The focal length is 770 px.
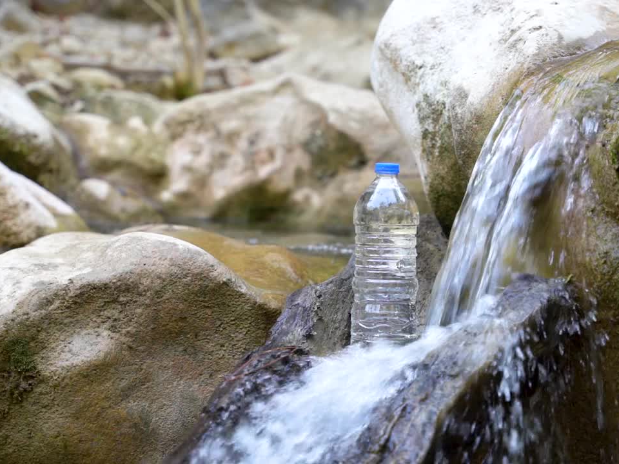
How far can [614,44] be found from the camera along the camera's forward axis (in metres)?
2.64

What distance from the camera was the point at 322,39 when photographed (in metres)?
14.3

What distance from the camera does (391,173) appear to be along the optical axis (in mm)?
2636

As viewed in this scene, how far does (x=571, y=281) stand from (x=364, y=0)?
1367 cm

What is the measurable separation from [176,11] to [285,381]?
8795 millimetres

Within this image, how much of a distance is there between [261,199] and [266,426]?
5.33m

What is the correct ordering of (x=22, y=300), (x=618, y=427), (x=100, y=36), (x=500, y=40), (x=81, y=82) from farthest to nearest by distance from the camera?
(x=100, y=36) → (x=81, y=82) → (x=500, y=40) → (x=22, y=300) → (x=618, y=427)

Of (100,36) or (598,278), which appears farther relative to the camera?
(100,36)

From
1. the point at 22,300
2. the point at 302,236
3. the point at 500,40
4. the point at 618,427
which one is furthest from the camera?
the point at 302,236

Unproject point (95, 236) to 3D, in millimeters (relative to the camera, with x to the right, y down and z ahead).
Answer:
(-911, 21, 3321)

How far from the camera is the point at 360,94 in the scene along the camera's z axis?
707 centimetres

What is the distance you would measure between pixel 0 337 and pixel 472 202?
1.56 m

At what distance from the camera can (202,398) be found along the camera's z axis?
104 inches

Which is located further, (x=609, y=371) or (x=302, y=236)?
(x=302, y=236)

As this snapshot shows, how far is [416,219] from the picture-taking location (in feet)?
10.5

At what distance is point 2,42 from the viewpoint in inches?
483

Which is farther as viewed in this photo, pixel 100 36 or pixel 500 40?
pixel 100 36

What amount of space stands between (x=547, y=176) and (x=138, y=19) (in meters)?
13.9

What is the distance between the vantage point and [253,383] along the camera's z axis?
6.96 feet

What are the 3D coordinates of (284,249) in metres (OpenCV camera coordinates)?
(-0.12, 0.09, 3.71)

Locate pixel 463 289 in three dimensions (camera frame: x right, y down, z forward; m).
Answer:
(0.49, 0.18, 2.43)

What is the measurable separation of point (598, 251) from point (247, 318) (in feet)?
4.03

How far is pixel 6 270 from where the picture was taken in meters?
2.65
